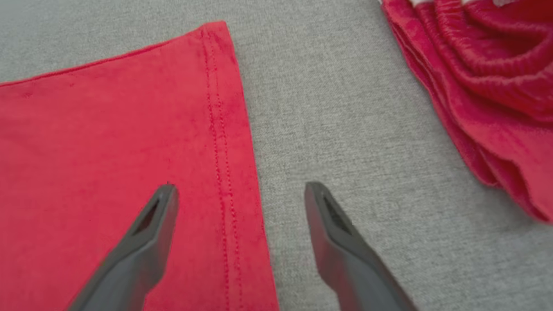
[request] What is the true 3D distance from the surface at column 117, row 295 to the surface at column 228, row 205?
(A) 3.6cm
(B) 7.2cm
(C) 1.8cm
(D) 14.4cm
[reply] B
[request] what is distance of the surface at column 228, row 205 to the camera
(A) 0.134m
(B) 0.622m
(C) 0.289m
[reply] A
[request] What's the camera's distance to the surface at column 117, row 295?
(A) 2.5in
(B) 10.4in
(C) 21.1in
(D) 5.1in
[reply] A
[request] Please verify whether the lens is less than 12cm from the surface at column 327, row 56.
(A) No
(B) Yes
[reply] A
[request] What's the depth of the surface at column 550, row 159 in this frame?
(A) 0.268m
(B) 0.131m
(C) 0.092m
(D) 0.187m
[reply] B
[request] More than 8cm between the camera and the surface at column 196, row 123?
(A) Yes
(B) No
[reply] A
